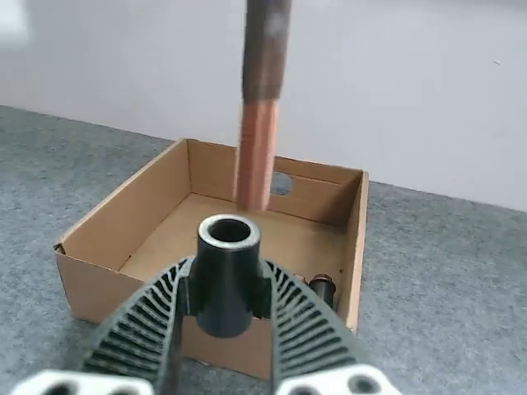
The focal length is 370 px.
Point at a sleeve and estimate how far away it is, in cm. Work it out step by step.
Position in the image: (226, 304)
Edges: (228, 214), (228, 337)
Size in the image = 337 - 214 = 123 px
True size ≈ 4.0 cm
Distance from the camera = focal length · true size / size in the image = 370 · 4.0 / 123 = 12.0 cm
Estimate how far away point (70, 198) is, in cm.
40.2
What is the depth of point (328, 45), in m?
0.406
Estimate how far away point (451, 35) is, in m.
0.366
